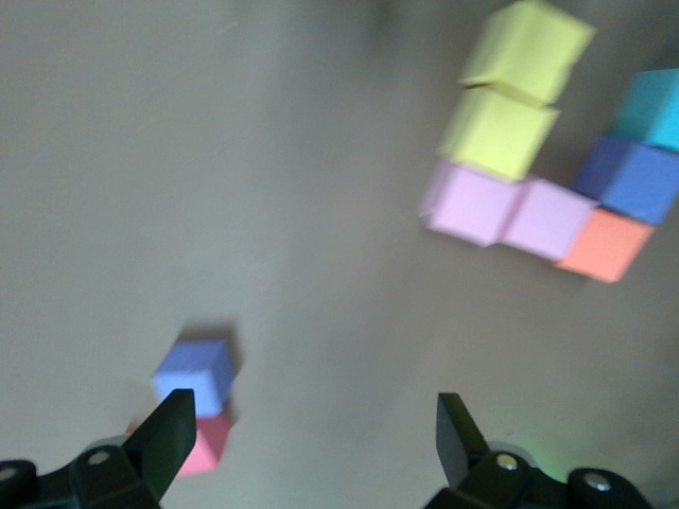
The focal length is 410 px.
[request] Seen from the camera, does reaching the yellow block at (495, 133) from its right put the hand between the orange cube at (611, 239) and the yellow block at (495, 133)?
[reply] yes
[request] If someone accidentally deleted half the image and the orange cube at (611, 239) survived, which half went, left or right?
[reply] left
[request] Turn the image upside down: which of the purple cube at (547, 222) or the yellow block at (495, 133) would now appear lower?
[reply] the yellow block
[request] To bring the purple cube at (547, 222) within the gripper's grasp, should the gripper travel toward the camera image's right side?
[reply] yes
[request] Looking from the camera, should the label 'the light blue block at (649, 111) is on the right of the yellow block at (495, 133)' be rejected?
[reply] no
